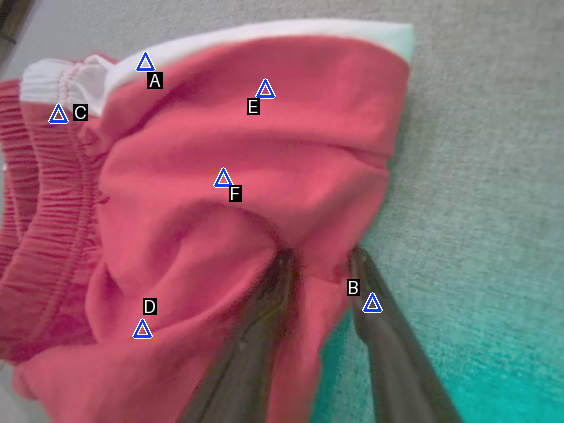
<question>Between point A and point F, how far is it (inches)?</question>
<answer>~1.7 inches</answer>
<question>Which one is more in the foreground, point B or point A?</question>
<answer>point B</answer>
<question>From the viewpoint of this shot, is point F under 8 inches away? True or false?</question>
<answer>true</answer>
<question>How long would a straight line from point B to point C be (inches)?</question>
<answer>~4.7 inches</answer>
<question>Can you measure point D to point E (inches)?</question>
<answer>~3.1 inches</answer>
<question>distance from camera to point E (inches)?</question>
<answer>~3.5 inches</answer>
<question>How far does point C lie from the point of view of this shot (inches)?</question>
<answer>~4.2 inches</answer>
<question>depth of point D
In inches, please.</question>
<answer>~3.3 inches</answer>
